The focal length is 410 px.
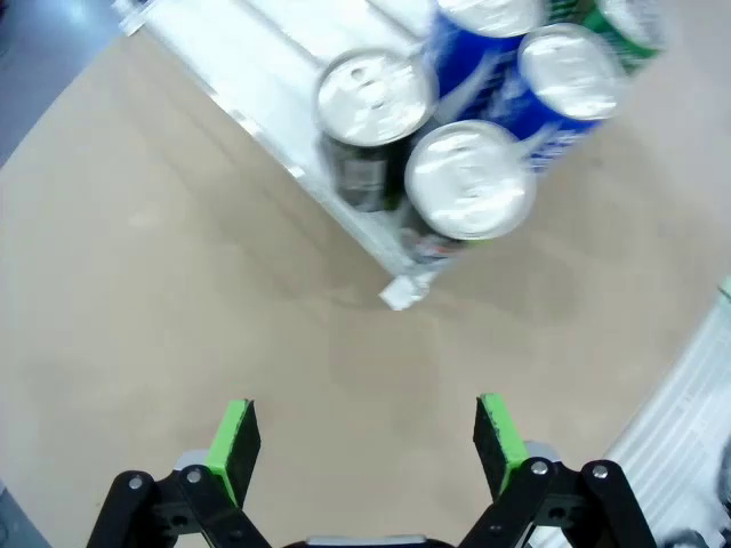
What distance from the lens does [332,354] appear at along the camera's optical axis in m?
0.286

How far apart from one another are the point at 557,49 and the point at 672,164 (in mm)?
251

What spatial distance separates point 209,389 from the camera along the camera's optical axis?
28.1 cm

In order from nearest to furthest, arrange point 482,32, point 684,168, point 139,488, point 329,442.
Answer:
point 139,488 < point 482,32 < point 329,442 < point 684,168

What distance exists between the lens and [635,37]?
0.511 ft

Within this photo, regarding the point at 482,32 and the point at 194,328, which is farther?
the point at 194,328

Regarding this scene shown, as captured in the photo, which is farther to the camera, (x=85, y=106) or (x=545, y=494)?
(x=85, y=106)

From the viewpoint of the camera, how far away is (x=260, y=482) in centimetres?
27.8

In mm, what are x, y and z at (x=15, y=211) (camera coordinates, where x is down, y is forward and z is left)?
(-63, 285, 336)

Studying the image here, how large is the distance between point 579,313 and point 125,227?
1.199 ft

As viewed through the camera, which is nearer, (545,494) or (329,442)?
(545,494)

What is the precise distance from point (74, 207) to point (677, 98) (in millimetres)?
584

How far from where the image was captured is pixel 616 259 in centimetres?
29.5

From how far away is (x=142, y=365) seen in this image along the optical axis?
0.920 feet

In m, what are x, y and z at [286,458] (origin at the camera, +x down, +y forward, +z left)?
(0.134, 0.280, 0.060)

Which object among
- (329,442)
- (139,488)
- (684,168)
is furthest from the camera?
(684,168)

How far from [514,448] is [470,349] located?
18.3 cm

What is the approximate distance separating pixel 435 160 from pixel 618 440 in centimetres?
29.1

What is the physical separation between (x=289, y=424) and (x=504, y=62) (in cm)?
26.7

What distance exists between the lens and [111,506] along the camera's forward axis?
0.249 feet

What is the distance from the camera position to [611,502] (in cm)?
7.8

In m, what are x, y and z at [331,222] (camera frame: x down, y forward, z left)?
(-0.040, 0.291, 0.025)

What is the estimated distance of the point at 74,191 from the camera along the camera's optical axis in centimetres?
28.8
